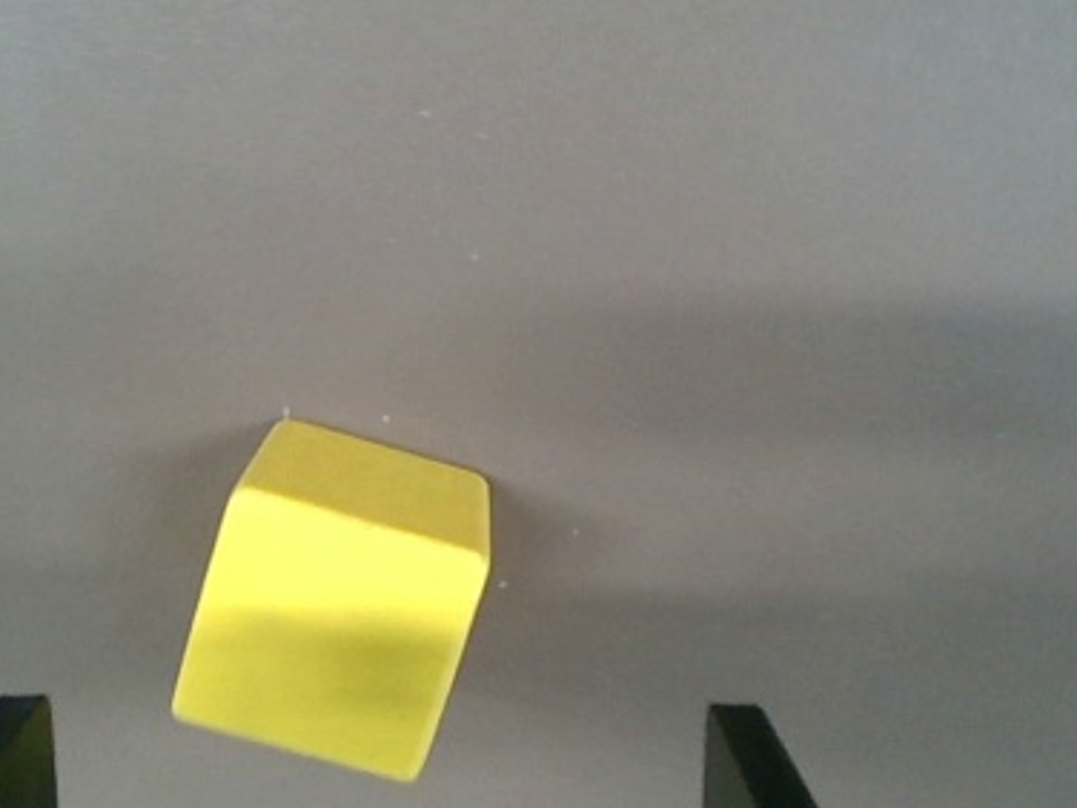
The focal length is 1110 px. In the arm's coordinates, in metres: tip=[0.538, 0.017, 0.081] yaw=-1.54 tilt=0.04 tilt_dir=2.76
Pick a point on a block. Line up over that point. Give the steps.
Block: pixel (345, 583)
Spot straight below the gripper: (406, 614)
Offset right in the picture ≈ -0.012 m
Offset up in the picture ≈ 0.006 m
Picture right, in the arm's axes = (cos(yaw), sin(yaw)) = (cos(-1.54), sin(-1.54)) = (0.031, -1.000)
Picture up, in the arm's axes = (-sin(yaw), cos(yaw)) = (1.000, 0.031)
Move = offset right × picture right + offset up × picture up = -0.012 × (0.031, -1.000) + 0.006 × (1.000, 0.031) = (0.006, 0.012) m
Target = tip + move = (0.538, 0.017) + (0.006, 0.012) = (0.544, 0.029) m
Length of the move = √(0.006² + 0.012²) = 0.013 m
Lined up to begin with (within 0.02 m)? 0.013 < 0.02, so yes
